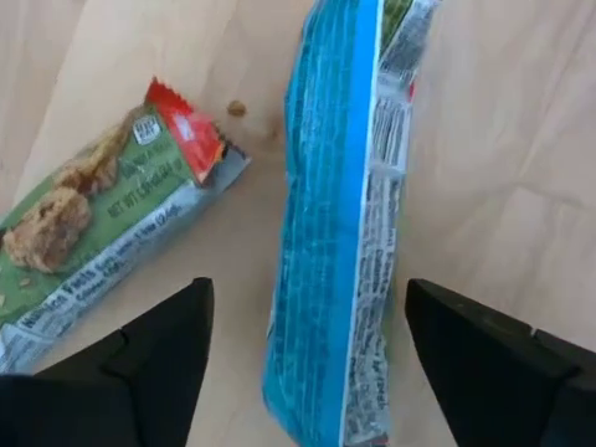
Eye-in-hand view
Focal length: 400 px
Input: how far away is the spot at pixel (297, 140) from the spot at pixel (174, 25)
Use metres. Round it.
Output: 0.06 meters
Input: Need the closer of the spot at pixel (541, 373) and the spot at pixel (530, 303) to the camera.
Output: the spot at pixel (541, 373)
Input: How much distance separates the camera from the spot at pixel (266, 185)? Use metres. Round it.
Output: 0.12 meters
Input: Give the depth of the spot at pixel (71, 271) relative to the camera. Use metres. Round it.
Output: 0.11 meters
